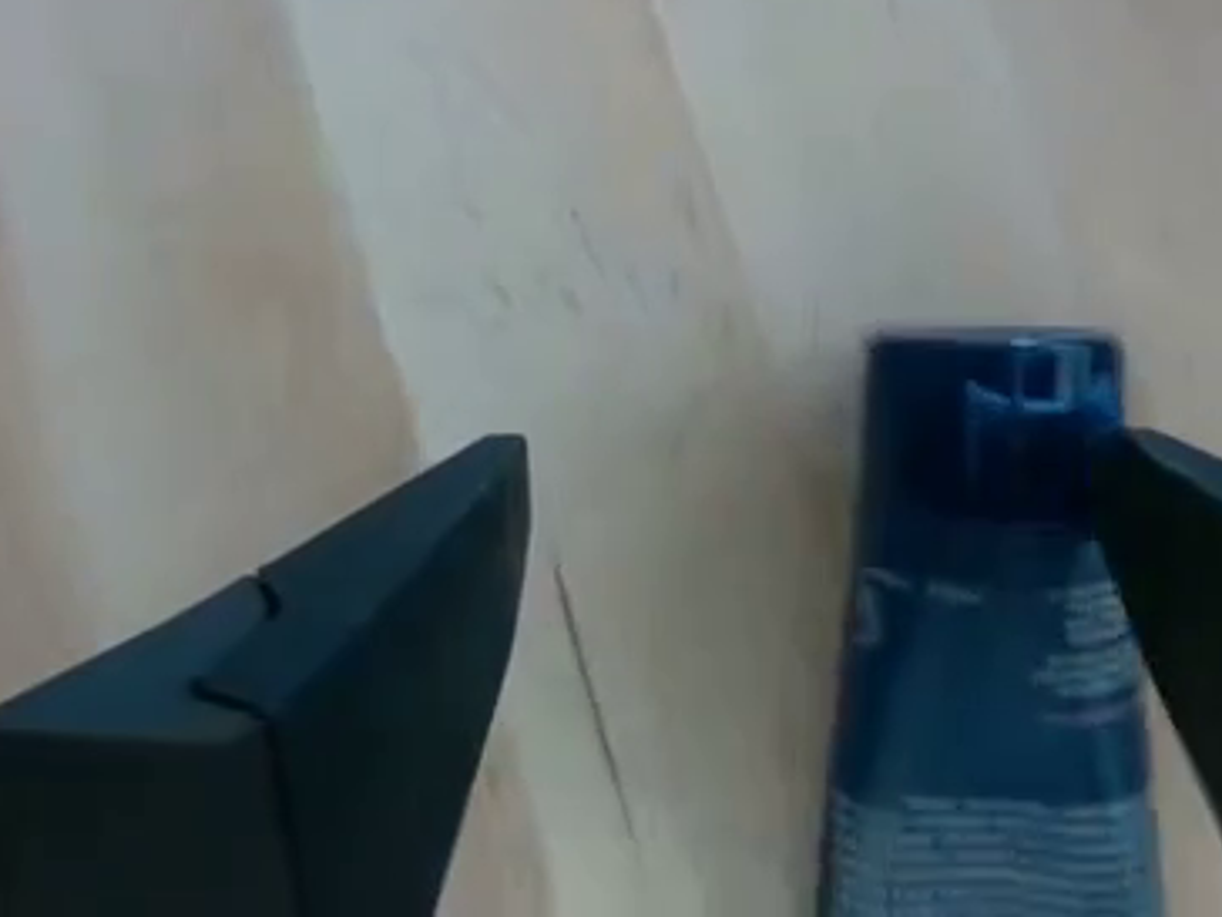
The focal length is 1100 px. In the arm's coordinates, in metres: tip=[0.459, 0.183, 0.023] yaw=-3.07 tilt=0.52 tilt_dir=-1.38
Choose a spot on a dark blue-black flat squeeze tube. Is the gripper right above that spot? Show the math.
Dark blue-black flat squeeze tube: pixel (975, 616)
Where the gripper would land: (841, 498)
Gap right in the image ≈ 0.014 m
Gap up in the image ≈ -0.012 m
Image right, in the arm's axes = (cos(yaw), sin(yaw)) = (cos(-3.07), sin(-3.07)) = (-0.997, -0.072)
Image up, in the arm's axes = (-sin(yaw), cos(yaw)) = (0.072, -0.997)
Move = gap right × image right + gap up × image up = 0.014 × (-0.997, -0.072) + (-0.012) × (0.072, -0.997) = (-0.015, 0.011) m
Target = tip + move = (0.459, 0.183) + (-0.015, 0.011) = (0.444, 0.194) m
Length of the move = √((-0.015)² + 0.011²) = 0.019 m
Lined up (within 0.02 m)? 0.019 < 0.02, so yes
